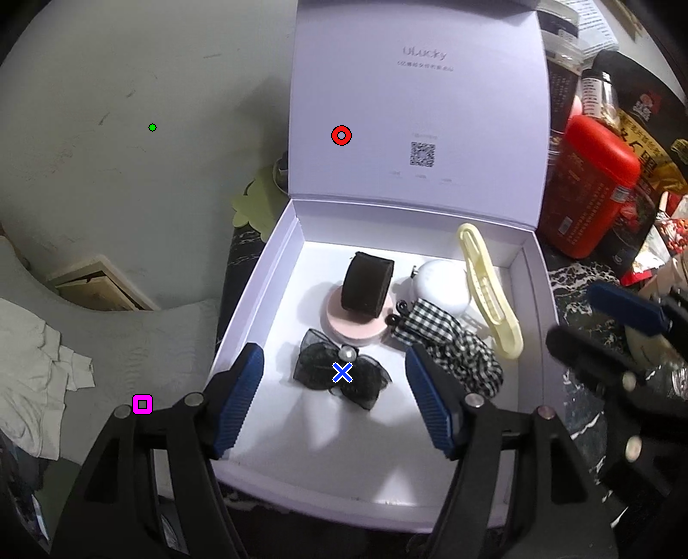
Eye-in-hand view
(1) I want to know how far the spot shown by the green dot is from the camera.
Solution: approximately 27.2 cm
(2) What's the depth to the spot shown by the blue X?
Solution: approximately 16.1 cm
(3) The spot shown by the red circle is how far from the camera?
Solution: approximately 19.0 cm
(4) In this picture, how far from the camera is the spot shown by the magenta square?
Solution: approximately 42.7 cm
